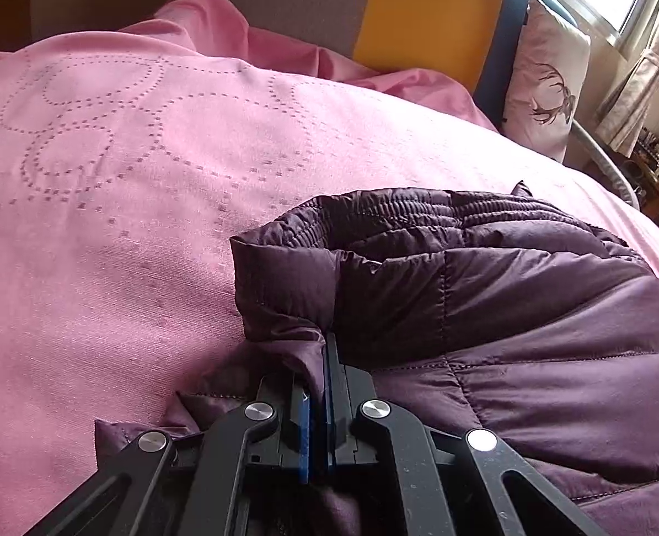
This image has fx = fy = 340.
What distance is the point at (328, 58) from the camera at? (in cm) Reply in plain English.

The camera is separated from the point at (328, 58) by 73.3cm.

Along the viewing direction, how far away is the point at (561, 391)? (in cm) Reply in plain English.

Looking through the camera, the point at (561, 391) is about 11.3cm away.

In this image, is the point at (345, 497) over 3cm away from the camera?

Yes.

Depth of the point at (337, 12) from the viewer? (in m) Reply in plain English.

The camera is separated from the point at (337, 12) by 0.694m.

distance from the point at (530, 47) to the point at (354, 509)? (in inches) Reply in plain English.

The point at (530, 47) and the point at (354, 509) are 44.0in apart.

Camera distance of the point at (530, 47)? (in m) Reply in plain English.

The point at (530, 47) is at a depth of 0.713m.

